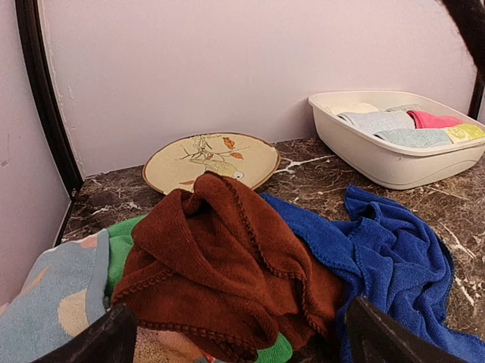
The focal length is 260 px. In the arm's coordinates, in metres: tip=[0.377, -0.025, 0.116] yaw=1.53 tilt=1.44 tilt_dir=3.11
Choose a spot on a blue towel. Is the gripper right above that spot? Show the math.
Blue towel: pixel (391, 259)
Spot straight below the gripper: (245, 359)
Gap right in the picture ≈ 0.134 m
Gap up in the picture ≈ 0.083 m
Picture right, in the arm's axes = (cos(yaw), sin(yaw)) = (cos(1.53), sin(1.53)) = (0.041, 0.999)
Picture up, in the arm's axes = (-sin(yaw), cos(yaw)) = (-0.999, 0.041)
Move = gap right × picture right + gap up × picture up = 0.134 × (0.041, 0.999) + 0.083 × (-0.999, 0.041) = (-0.077, 0.137) m
New position = tip + move = (0.377, -0.025) + (-0.077, 0.137) = (0.300, 0.112) m
Length of the move = √((-0.077)² + 0.137²) = 0.157 m
Lined up (within 0.02 m)? 0.157 ≥ 0.02, so no
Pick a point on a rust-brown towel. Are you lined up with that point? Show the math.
Rust-brown towel: pixel (220, 272)
Spot straight below the gripper: (245, 359)
Gap right in the picture ≈ -0.013 m
Gap up in the picture ≈ 0.044 m
Picture right, in the arm's axes = (cos(yaw), sin(yaw)) = (cos(1.53), sin(1.53)) = (0.041, 0.999)
Picture up, in the arm's axes = (-sin(yaw), cos(yaw)) = (-0.999, 0.041)
Move = gap right × picture right + gap up × picture up = -0.013 × (0.041, 0.999) + 0.044 × (-0.999, 0.041) = (-0.044, -0.011) m
New position = tip + move = (0.377, -0.025) + (-0.044, -0.011) = (0.333, -0.036) m
Length of the move = √((-0.044)² + (-0.011)²) = 0.045 m
Lined up (within 0.02 m)? 0.045 ≥ 0.02, so no
